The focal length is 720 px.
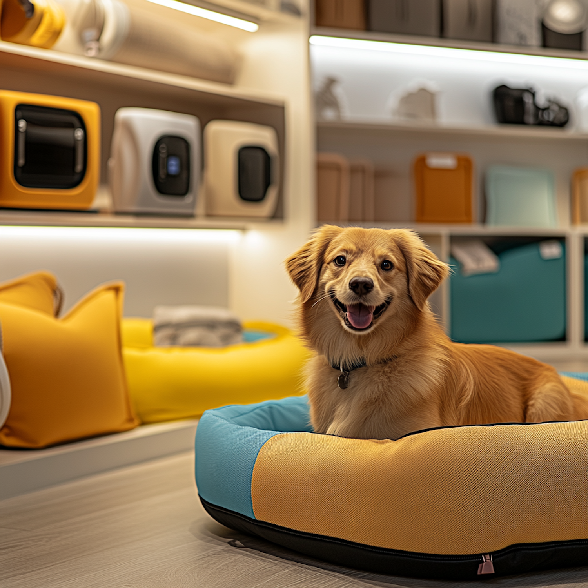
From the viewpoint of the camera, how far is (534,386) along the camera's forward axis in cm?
180

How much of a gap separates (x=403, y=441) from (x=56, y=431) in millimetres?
1209

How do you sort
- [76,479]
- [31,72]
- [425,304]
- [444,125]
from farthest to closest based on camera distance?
[444,125], [31,72], [76,479], [425,304]

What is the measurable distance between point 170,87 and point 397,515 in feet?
8.08

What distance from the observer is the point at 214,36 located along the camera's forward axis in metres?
3.91

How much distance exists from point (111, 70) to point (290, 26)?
1.09 m

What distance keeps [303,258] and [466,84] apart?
3317 millimetres

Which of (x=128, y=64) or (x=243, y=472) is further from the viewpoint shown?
(x=128, y=64)

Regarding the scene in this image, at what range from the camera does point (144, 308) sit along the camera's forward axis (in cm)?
374

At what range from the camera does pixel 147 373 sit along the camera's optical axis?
262cm

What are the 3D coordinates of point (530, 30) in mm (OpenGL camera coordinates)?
(1378, 1530, -4215)

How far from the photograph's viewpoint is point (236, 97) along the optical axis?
3.54 meters

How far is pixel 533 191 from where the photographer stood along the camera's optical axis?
454 centimetres

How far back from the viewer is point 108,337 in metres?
2.46

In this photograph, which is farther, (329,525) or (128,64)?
(128,64)

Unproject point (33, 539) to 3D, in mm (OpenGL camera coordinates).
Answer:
(-619, -585, -1724)

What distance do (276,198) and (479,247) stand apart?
4.47 feet

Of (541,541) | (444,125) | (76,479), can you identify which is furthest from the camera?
(444,125)

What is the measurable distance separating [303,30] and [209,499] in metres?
2.61

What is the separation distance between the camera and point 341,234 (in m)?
1.68

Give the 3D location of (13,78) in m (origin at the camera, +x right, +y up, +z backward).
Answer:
(-1.18, 0.91, -3.05)

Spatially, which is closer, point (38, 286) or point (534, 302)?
point (38, 286)

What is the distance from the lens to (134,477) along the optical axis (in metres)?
2.29
